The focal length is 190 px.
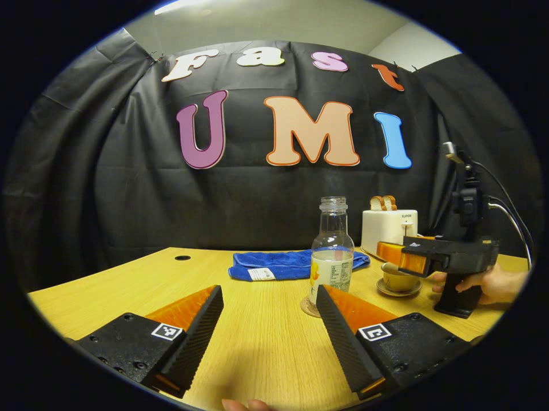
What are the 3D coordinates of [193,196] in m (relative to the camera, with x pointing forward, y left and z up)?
(0.633, 0.303, 0.041)

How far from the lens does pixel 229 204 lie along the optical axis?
639 mm

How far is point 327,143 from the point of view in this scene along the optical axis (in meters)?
0.642

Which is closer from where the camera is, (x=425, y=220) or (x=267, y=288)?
(x=267, y=288)

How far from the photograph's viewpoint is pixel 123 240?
1.962 ft

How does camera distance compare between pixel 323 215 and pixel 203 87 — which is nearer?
pixel 323 215

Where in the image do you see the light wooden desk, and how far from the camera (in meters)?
(261, 342), 0.165 meters

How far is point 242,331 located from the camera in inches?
7.42

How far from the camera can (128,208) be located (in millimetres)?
605

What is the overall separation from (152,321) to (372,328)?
0.121 metres

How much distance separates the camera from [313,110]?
2.063 feet

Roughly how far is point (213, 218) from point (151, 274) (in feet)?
1.097

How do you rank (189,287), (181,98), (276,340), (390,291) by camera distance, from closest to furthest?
(276,340) < (390,291) < (189,287) < (181,98)

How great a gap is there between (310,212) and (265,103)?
51.3 centimetres

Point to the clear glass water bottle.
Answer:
[331,257]

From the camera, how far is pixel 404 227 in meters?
0.393

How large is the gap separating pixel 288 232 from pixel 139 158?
28.37 inches

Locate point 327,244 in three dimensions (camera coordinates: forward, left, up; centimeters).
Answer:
(23.0, -7.0, -5.9)

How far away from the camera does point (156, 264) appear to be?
0.418 m

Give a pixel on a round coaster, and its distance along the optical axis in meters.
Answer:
[307, 308], 0.242 meters
